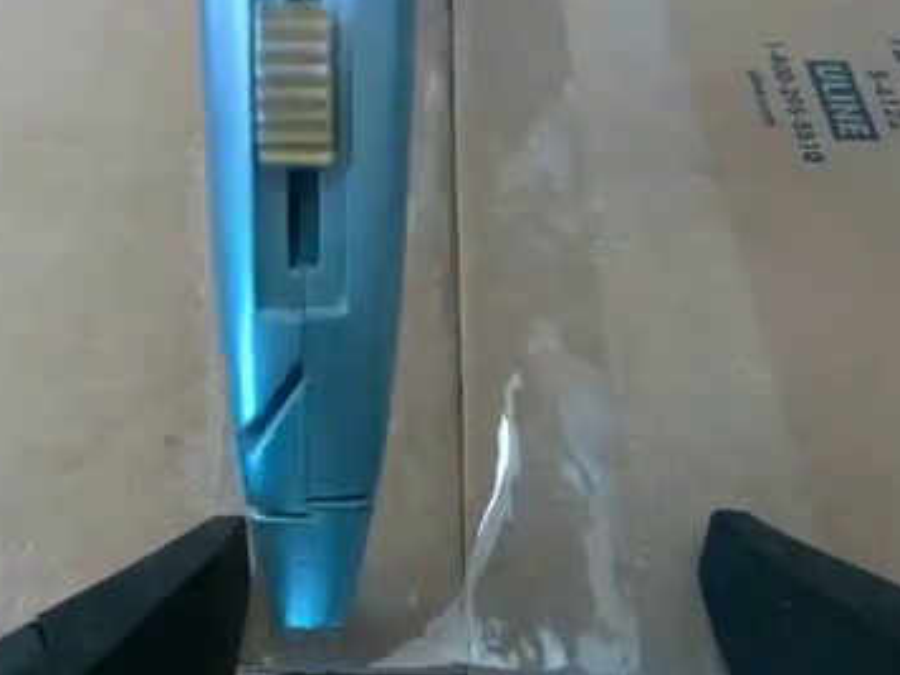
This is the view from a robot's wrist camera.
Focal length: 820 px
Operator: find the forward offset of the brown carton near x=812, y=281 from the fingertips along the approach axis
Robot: roughly 4.0 centimeters
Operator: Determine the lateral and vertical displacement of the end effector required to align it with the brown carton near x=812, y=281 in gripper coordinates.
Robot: right 5.7 centimeters and up 2.9 centimeters
